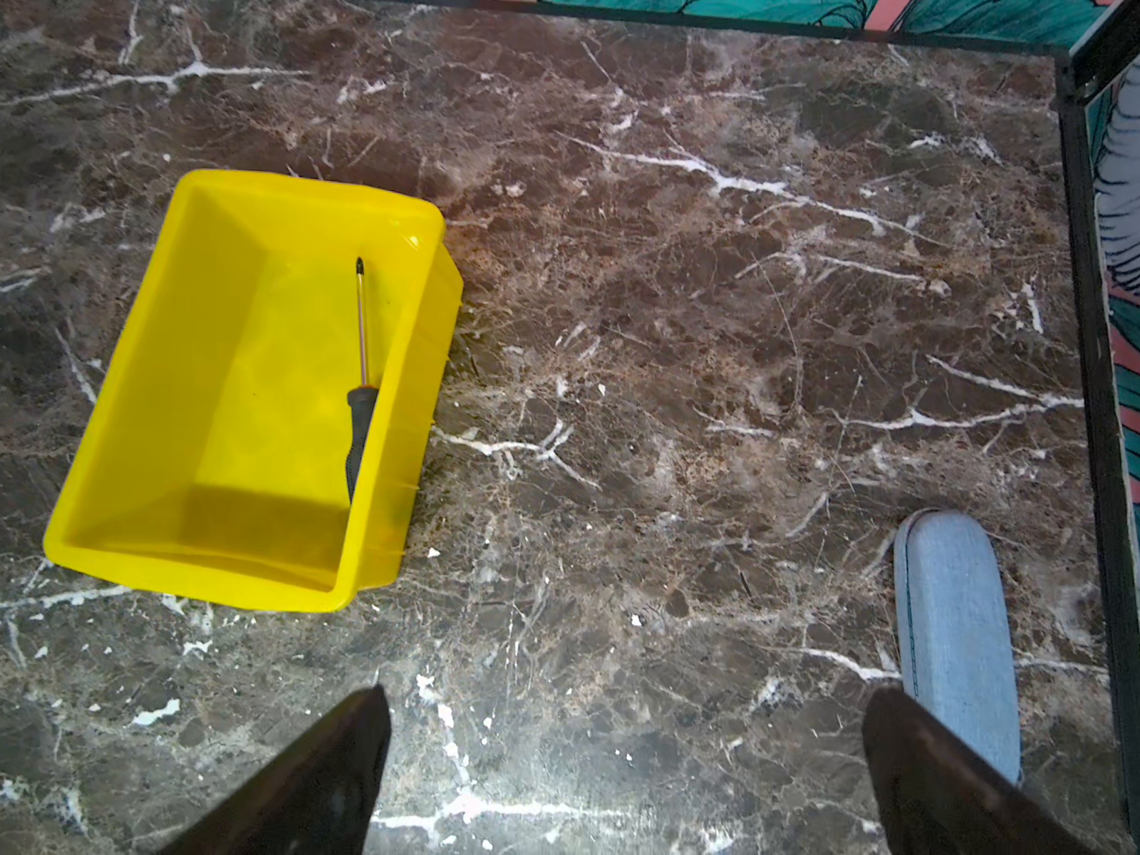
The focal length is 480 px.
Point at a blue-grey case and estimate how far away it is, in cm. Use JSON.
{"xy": [955, 636], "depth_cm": 29.2}
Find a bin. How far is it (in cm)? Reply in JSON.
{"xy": [226, 385], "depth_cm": 35.2}
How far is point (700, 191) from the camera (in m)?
0.392
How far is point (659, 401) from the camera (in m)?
0.356
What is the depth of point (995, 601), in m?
0.303
